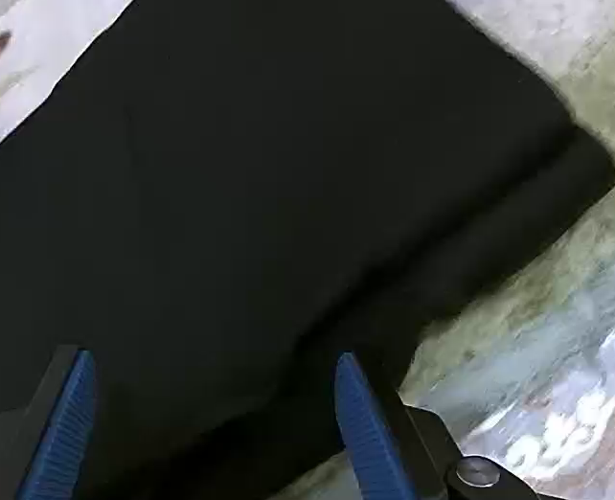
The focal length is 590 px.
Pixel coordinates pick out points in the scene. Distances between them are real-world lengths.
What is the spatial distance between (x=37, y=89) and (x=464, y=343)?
0.889ft

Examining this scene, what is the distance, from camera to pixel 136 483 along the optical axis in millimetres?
132

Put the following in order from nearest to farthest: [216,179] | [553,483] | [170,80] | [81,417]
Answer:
[81,417] → [553,483] → [216,179] → [170,80]

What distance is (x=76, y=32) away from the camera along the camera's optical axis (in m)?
0.314

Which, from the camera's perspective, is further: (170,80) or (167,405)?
(170,80)

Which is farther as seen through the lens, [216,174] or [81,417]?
[216,174]

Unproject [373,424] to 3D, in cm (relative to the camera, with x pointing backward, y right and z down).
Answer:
(-9.5, 1.1, 2.9)

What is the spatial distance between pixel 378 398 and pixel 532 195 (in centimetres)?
5.3

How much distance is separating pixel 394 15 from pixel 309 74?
0.028 meters

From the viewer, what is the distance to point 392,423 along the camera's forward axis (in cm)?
9.4

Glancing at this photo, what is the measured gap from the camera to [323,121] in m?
0.143

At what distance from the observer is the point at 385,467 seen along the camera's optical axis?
8.7cm

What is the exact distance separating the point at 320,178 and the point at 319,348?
0.039 metres

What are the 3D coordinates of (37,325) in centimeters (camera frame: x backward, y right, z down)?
(-16.5, -8.1, 2.4)

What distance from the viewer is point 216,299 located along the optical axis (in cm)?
13.7

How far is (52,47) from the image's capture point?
31.7cm

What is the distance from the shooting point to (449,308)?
0.121 metres

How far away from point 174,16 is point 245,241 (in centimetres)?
9.9

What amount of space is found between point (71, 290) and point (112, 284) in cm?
1.8

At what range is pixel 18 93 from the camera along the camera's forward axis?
0.981 ft

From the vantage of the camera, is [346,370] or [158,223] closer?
[346,370]

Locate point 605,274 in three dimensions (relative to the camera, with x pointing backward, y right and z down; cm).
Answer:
(-12.7, 7.1, 0.7)

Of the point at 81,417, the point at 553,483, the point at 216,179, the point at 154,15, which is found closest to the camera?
the point at 81,417
